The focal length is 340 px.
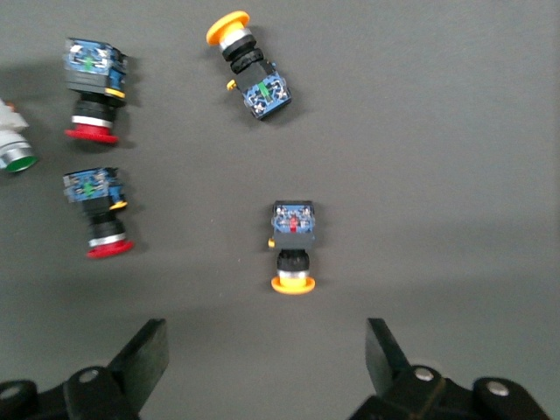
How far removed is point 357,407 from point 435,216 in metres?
0.21

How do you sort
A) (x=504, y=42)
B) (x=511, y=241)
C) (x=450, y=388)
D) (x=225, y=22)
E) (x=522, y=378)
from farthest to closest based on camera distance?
1. (x=522, y=378)
2. (x=511, y=241)
3. (x=504, y=42)
4. (x=225, y=22)
5. (x=450, y=388)

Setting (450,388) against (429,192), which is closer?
(450,388)

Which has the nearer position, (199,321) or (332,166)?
(332,166)

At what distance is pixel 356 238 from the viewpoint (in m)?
0.32

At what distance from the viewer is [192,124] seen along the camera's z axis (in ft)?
0.99

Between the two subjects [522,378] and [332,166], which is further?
[522,378]

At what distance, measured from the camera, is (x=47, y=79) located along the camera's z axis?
29.6 cm

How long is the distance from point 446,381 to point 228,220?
239mm

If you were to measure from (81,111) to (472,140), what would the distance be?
1.093 ft

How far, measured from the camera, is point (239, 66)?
26.6 cm

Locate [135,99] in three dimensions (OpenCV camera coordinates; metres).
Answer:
(-0.130, -0.099, 0.298)

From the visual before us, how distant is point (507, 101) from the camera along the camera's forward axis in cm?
29.0

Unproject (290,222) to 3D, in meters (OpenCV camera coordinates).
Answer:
(0.007, 0.009, 0.284)

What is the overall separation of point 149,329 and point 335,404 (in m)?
0.28

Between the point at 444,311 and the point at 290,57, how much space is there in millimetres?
277

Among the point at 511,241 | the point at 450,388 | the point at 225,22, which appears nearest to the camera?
the point at 450,388

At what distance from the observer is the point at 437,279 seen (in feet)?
1.05

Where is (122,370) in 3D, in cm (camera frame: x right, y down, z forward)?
(-5.4, 5.4, 11.4)

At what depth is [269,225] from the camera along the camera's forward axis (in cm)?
31.6

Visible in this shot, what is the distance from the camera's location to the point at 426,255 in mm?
317

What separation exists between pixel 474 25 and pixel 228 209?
262 mm

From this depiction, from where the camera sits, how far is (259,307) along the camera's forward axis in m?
0.33
